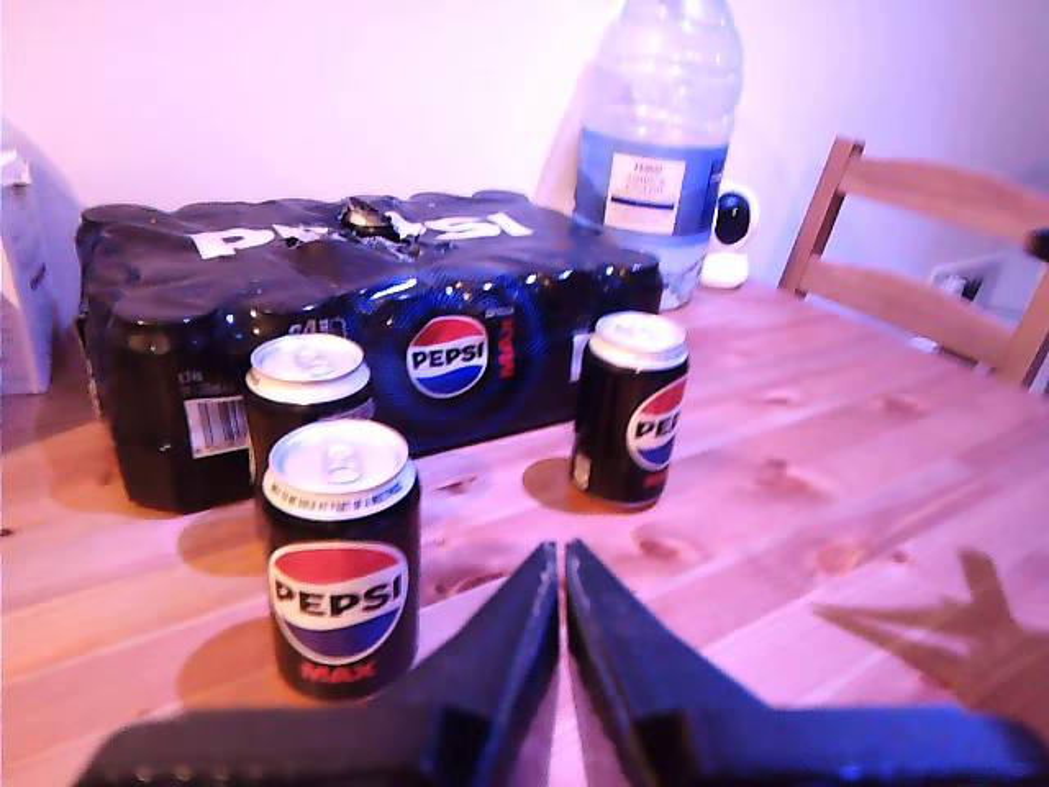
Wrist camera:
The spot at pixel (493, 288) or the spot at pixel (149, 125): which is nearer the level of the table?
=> The spot at pixel (493, 288).
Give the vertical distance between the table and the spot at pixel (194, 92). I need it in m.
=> 0.197 metres.
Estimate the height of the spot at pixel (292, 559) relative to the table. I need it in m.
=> 0.083 metres.
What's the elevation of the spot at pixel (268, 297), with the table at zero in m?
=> 0.117 metres.
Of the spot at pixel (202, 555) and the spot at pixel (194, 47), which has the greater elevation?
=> The spot at pixel (194, 47).
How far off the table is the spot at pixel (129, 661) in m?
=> 0.000 metres.
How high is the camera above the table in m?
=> 0.277 metres.
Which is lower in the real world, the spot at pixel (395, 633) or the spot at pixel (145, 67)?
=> The spot at pixel (395, 633).
